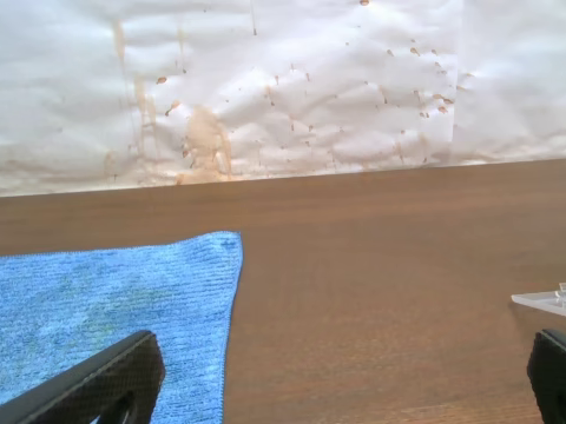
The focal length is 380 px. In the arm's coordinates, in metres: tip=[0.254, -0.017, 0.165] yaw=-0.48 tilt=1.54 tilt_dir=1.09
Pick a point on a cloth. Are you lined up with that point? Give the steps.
Cloth: at (57, 304)
Spot straight below the gripper: below the image
Gap right in the image ≈ -0.279 m
Gap up in the image ≈ 0.190 m
Image right, in the arm's axes = (cos(yaw), sin(yaw)) = (cos(-0.48), sin(-0.48)) = (0.887, -0.462)
Image up, in the arm's axes = (-sin(yaw), cos(yaw)) = (0.462, 0.887)
Move = gap right × image right + gap up × image up = -0.279 × (0.887, -0.462) + 0.190 × (0.462, 0.887) = (-0.160, 0.297) m
Goal = tip + move = (0.254, -0.017) + (-0.160, 0.297) = (0.094, 0.280) m
Distance to move = √((-0.160)² + 0.297²) = 0.337 m
Lined up (within 0.02 m)? 0.337 ≥ 0.02, so no
